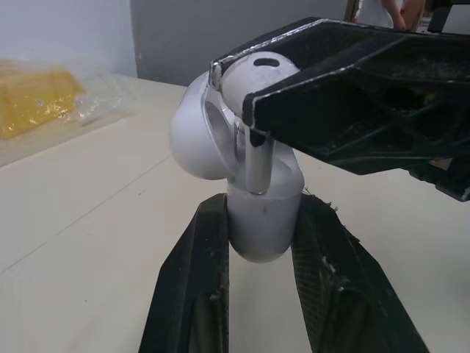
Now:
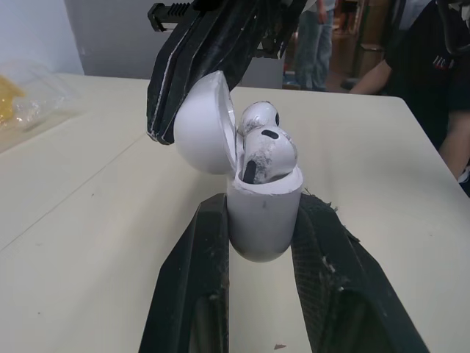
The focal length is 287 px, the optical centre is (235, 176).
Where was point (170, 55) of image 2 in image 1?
moved
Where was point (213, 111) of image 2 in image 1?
moved
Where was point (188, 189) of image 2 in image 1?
hidden
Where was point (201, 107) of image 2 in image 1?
moved
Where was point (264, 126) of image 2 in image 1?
moved
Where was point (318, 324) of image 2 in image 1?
on the gripper
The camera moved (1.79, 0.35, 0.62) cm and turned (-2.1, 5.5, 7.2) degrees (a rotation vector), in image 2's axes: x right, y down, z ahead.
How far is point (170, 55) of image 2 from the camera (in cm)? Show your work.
Same point in image 1: it moved, so can't triangulate
Depth ≈ 9.2 cm
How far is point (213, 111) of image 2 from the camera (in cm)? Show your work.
Same point in image 1: it moved, so can't triangulate
Depth ≈ 7.2 cm
